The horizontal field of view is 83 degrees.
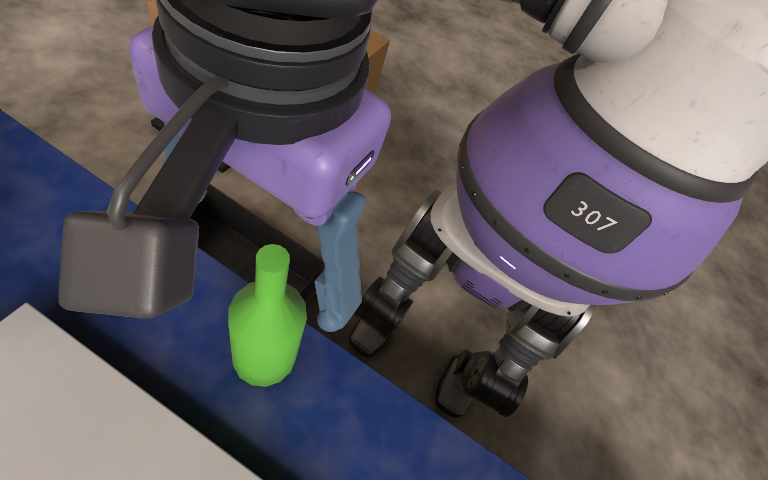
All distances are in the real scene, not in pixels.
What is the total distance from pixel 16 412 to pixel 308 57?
438 millimetres

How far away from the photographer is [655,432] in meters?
1.529

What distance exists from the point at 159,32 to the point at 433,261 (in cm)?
92.3

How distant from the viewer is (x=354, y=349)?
4.625 feet

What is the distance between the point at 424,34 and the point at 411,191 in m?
1.233

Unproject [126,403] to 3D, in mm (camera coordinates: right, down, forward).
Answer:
(-236, 150, 397)

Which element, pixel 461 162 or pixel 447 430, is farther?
pixel 461 162

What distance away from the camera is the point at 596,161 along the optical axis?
1.712ft

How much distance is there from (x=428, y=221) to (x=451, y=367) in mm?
633

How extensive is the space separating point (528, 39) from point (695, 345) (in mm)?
2075

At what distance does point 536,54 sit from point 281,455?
9.585ft

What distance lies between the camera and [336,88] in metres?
0.136

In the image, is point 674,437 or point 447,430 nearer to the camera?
point 447,430

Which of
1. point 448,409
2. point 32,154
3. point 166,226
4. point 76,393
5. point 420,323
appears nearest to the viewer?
point 166,226

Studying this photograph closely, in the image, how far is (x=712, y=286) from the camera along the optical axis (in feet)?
6.594

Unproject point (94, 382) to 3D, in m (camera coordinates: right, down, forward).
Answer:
(-0.267, 0.131, 0.399)

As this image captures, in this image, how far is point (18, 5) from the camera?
1.863 meters

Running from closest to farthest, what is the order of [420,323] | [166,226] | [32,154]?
[166,226] → [32,154] → [420,323]

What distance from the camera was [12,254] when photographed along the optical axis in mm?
480

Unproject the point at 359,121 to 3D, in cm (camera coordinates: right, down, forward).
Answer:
(-0.9, -4.1, 15.0)

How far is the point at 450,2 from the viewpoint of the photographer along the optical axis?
2849 mm

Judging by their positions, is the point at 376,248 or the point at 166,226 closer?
the point at 166,226

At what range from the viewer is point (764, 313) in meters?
2.000
